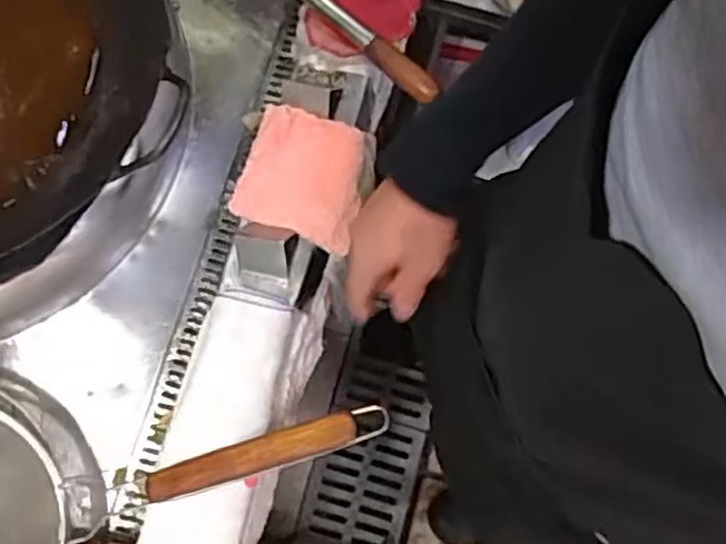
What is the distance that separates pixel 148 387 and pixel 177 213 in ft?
0.640

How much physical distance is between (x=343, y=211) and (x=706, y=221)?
1.622 ft

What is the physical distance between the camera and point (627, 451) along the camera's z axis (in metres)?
0.358

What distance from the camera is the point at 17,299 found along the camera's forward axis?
0.733 meters

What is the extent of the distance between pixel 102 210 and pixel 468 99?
0.389 metres

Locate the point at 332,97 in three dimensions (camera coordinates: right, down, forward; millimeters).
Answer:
(-32, -176, 747)

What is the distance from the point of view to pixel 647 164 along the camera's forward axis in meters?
0.306

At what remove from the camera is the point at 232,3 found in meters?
0.879

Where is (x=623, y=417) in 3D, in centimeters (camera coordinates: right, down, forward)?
(11.8, 6.5, 35.3)

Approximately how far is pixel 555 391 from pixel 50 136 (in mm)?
553

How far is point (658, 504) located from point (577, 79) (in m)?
0.299

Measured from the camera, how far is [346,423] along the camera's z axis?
650mm

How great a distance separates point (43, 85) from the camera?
73.0cm

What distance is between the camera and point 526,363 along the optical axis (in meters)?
0.434

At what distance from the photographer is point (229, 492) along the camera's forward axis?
673 millimetres

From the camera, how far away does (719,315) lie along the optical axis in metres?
0.277

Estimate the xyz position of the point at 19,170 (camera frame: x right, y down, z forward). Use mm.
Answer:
(-330, -99, 713)
